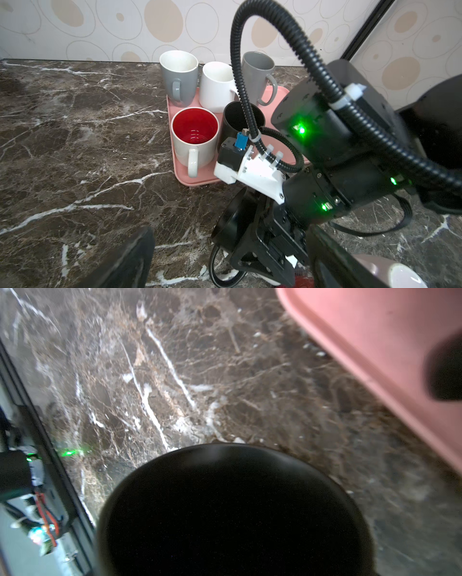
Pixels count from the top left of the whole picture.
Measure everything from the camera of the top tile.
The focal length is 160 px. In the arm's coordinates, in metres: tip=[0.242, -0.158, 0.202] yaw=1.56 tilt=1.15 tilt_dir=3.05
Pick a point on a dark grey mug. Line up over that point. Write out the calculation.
Dark grey mug: pixel (257, 72)
Spot straight below the gripper: (203, 264)
Error right in the image ≈ 0.085 m
Error up in the image ≈ 0.333 m
Image right, in the arm's axes = (cos(yaw), sin(yaw)) = (cos(1.56), sin(1.56)) = (0.011, 1.000)
Image up, in the arm's axes = (-sin(yaw), cos(yaw)) = (-1.000, 0.011)
Move = error right * image right + error up * image up = 0.085 * (0.011, 1.000) + 0.333 * (-1.000, 0.011) = (-0.332, 0.089) m
New position = tip + move = (0.242, -0.158) + (-0.332, 0.089) = (-0.090, -0.069) m
Length of the move = sqrt((-0.332)^2 + 0.089^2) = 0.344 m
Lined up before the move (within 0.02 m)? 0.344 >= 0.02, so no
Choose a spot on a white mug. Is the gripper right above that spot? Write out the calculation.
White mug: pixel (217, 87)
Spot straight below the gripper: (203, 264)
Error right in the image ≈ -0.003 m
Error up in the image ≈ 0.302 m
Image right, in the arm's axes = (cos(yaw), sin(yaw)) = (cos(1.56), sin(1.56)) = (0.011, 1.000)
Image up, in the arm's axes = (-sin(yaw), cos(yaw)) = (-1.000, 0.011)
Move = error right * image right + error up * image up = -0.003 * (0.011, 1.000) + 0.302 * (-1.000, 0.011) = (-0.302, 0.000) m
New position = tip + move = (0.242, -0.158) + (-0.302, 0.000) = (-0.060, -0.158) m
Length of the move = sqrt((-0.302)^2 + 0.000^2) = 0.302 m
Lined up (within 0.02 m)? 0.302 >= 0.02, so no
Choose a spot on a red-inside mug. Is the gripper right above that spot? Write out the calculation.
Red-inside mug: pixel (195, 137)
Spot straight below the gripper: (203, 264)
Error right in the image ≈ -0.038 m
Error up in the image ≈ 0.206 m
Image right, in the arm's axes = (cos(yaw), sin(yaw)) = (cos(1.56), sin(1.56)) = (0.011, 1.000)
Image up, in the arm's axes = (-sin(yaw), cos(yaw)) = (-1.000, 0.011)
Move = error right * image right + error up * image up = -0.038 * (0.011, 1.000) + 0.206 * (-1.000, 0.011) = (-0.206, -0.036) m
New position = tip + move = (0.242, -0.158) + (-0.206, -0.036) = (0.036, -0.194) m
Length of the move = sqrt((-0.206)^2 + (-0.036)^2) = 0.209 m
Lined up (within 0.02 m)? 0.209 >= 0.02, so no
